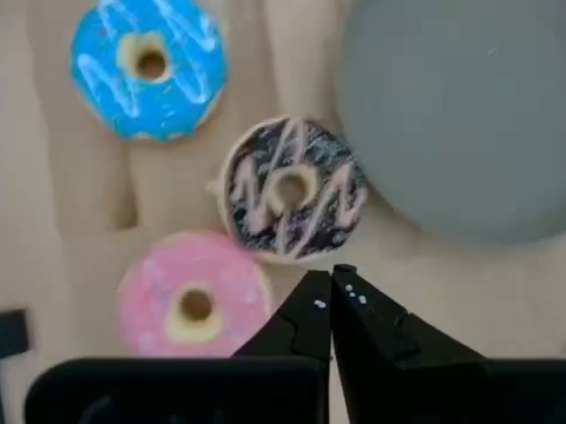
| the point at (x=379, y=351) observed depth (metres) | 0.060 |
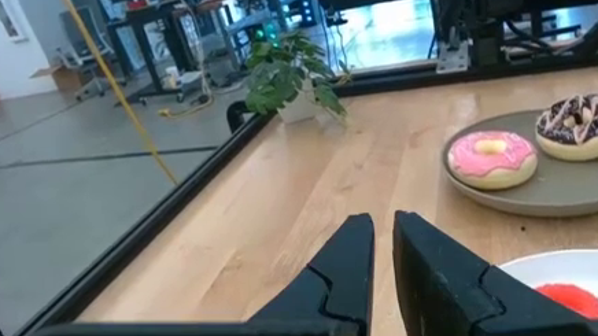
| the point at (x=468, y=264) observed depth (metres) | 0.075 |
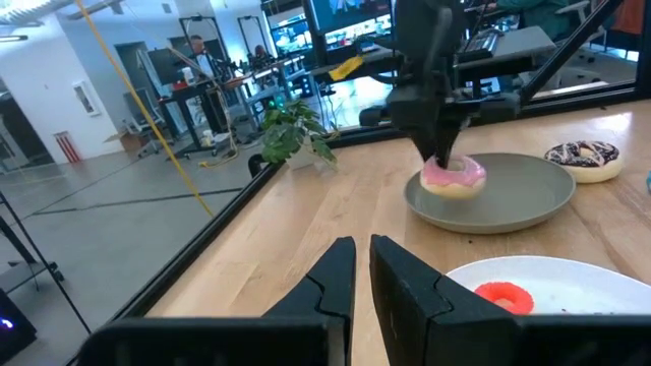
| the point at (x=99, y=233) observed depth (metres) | 2.748 |
